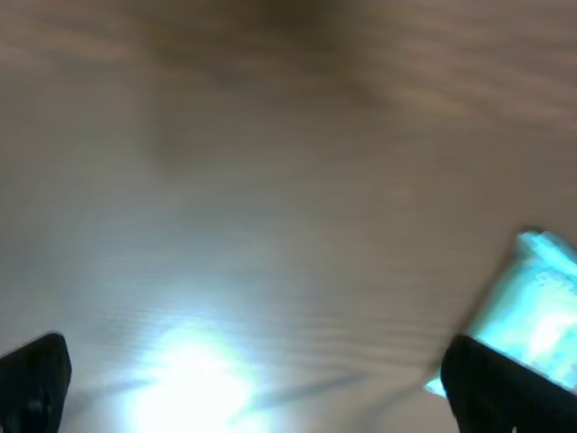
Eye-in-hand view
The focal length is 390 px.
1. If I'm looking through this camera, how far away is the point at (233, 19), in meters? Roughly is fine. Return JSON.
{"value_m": 0.22}
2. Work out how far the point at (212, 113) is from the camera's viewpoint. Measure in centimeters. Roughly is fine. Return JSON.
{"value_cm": 23}
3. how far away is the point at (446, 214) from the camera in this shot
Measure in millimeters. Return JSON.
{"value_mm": 271}
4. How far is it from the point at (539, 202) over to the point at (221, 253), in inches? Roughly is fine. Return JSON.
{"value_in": 9}
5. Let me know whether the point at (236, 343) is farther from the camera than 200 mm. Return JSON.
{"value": true}
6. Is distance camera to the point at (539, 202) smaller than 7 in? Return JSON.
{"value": false}
